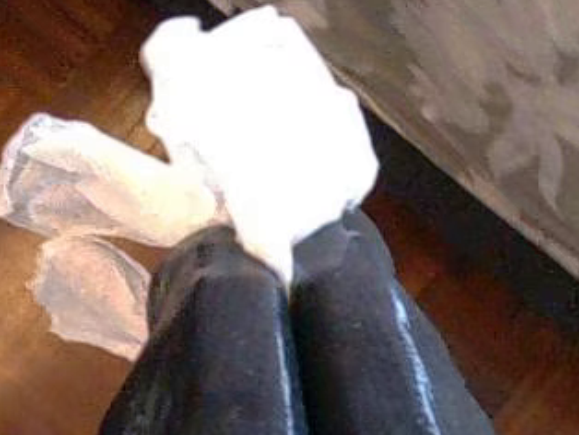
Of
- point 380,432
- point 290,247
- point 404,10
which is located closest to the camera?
point 380,432

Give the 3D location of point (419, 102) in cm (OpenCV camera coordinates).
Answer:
(8.5, -7.5, 50.2)

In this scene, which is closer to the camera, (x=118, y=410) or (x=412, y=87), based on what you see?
(x=118, y=410)

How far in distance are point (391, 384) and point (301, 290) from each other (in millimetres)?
14

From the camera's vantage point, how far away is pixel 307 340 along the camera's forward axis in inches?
2.54

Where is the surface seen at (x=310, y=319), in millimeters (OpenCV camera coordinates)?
(2, 9, 66)

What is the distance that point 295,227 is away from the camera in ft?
0.263

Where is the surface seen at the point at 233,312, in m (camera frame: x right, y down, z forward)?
(-0.005, 0.008, 0.060)

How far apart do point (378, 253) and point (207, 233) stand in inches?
0.75

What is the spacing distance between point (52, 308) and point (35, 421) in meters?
0.571

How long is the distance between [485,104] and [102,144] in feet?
1.263

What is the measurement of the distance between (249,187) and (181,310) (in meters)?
0.025

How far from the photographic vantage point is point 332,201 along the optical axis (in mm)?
85

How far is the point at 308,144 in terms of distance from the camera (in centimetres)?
9.1

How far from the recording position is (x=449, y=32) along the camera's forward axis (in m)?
0.422

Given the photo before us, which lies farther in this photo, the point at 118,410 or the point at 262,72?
the point at 262,72

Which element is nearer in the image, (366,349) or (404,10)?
(366,349)

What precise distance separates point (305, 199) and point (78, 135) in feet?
0.112

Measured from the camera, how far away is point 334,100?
0.319ft

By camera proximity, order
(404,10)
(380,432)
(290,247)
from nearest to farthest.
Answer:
(380,432), (290,247), (404,10)

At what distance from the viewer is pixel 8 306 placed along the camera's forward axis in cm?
64.2

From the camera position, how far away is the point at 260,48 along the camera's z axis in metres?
0.099

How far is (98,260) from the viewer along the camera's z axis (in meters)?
0.105
